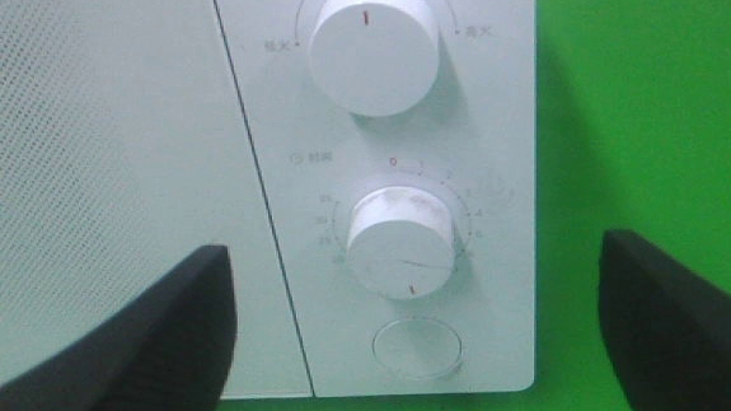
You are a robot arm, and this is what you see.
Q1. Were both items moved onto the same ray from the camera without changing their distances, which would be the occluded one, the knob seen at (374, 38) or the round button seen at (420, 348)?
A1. the round button

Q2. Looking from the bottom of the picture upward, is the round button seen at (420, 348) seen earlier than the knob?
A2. yes

